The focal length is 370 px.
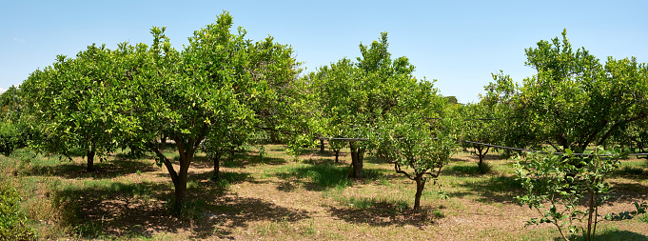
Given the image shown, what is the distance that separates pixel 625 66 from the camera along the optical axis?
1598cm

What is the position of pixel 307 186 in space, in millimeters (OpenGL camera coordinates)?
(-910, -3694, -20656)

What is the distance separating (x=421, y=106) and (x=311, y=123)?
8.84 metres

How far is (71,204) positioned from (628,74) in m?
22.6

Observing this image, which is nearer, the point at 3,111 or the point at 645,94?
the point at 645,94

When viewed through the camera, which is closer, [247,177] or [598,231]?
[598,231]

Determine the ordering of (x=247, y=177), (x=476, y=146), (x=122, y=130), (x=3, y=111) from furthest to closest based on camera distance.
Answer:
(x=3, y=111), (x=476, y=146), (x=247, y=177), (x=122, y=130)

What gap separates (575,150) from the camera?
17.4 m

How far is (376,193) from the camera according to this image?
1878cm

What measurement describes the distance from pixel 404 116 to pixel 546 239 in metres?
7.71

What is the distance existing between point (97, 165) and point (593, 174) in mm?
25864

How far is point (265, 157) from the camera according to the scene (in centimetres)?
3275

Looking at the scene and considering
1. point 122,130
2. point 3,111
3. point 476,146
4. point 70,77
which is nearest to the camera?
point 122,130

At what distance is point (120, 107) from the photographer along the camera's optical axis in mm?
9727

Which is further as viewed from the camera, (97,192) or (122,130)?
(97,192)

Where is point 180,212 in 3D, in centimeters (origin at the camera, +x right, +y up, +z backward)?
(-524, -336, -1338)

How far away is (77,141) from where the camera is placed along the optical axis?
412 inches

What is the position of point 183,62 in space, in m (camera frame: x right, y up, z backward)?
(-4.58, 1.89, -11.93)

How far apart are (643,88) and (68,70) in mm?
21382

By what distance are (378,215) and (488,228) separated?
4.04 m

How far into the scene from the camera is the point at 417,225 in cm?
1341

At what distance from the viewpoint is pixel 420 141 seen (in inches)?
534

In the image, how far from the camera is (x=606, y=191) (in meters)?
6.14
